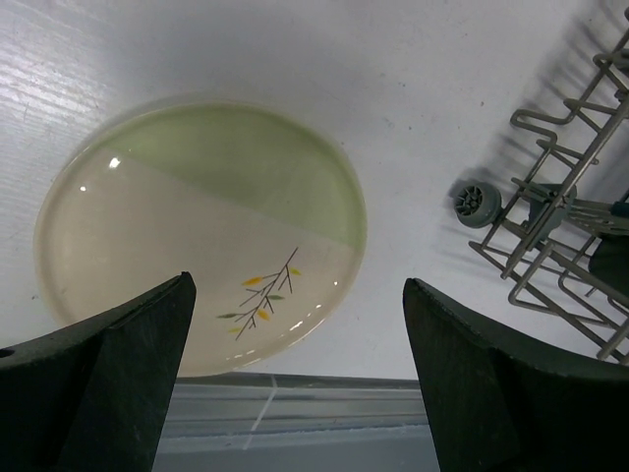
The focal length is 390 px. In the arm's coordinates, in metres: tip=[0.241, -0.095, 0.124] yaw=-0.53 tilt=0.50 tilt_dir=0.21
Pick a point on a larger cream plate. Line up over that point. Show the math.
Larger cream plate: pixel (228, 194)
Going straight down, the gripper lands at: (238, 180)
Error right in the picture ≈ -0.007 m
Error up in the picture ≈ -0.009 m
Picture right, in the arm's axes = (cos(yaw), sin(yaw)) = (cos(-0.53), sin(-0.53)) = (0.863, -0.506)
Picture up, in the arm's axes = (-sin(yaw), cos(yaw)) = (0.506, 0.863)
Move = error right × picture right + error up × picture up = -0.007 × (0.863, -0.506) + (-0.009) × (0.506, 0.863) = (-0.011, -0.004) m
Goal = tip + move = (0.241, -0.095) + (-0.011, -0.004) = (0.230, -0.099) m
Length of the move = √((-0.011)² + (-0.004)²) = 0.012 m
Lined up before moving (within 0.02 m)? 0.012 < 0.02, so yes
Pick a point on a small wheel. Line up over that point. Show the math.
Small wheel: pixel (479, 201)
Going straight down, the gripper lands at: (238, 180)
Error right in the picture ≈ 0.172 m
Error up in the picture ≈ -0.032 m
Picture right, in the arm's axes = (cos(yaw), sin(yaw)) = (cos(-0.53), sin(-0.53)) = (0.863, -0.506)
Picture up, in the arm's axes = (-sin(yaw), cos(yaw)) = (0.506, 0.863)
Move = error right × picture right + error up × picture up = 0.172 × (0.863, -0.506) + (-0.032) × (0.506, 0.863) = (0.132, -0.115) m
Goal = tip + move = (0.241, -0.095) + (0.132, -0.115) = (0.373, -0.210) m
Length of the move = √(0.132² + (-0.115)²) = 0.175 m
Lined up before moving (within 0.02 m)? 0.175 ≥ 0.02, so no
